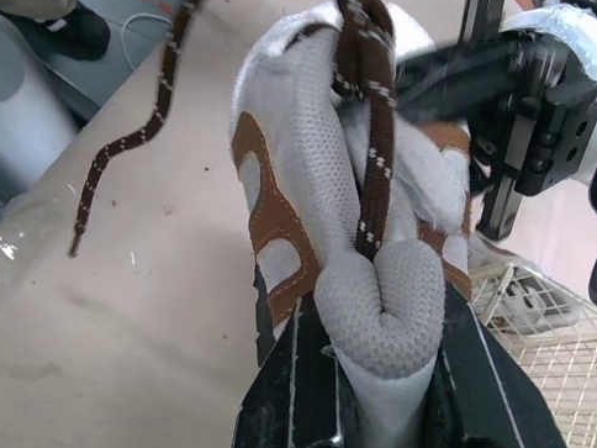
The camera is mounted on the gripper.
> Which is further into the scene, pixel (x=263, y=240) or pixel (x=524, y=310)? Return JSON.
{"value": "pixel (x=524, y=310)"}
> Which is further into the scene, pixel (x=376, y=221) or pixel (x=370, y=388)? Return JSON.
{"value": "pixel (x=376, y=221)"}
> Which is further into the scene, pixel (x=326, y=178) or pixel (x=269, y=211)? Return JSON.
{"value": "pixel (x=269, y=211)"}
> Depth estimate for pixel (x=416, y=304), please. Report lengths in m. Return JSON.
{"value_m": 0.063}
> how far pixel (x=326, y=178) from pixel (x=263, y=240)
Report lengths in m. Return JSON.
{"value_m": 0.031}
